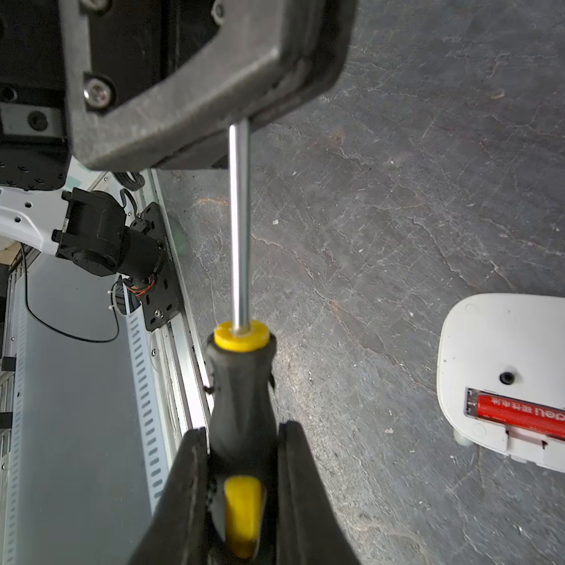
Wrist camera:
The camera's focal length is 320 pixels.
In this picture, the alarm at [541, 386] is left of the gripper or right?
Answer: Right.
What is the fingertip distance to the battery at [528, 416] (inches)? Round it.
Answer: 8 inches.
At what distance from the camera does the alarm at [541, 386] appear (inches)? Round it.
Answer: 7 inches.
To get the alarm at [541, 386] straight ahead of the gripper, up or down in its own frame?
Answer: Down.
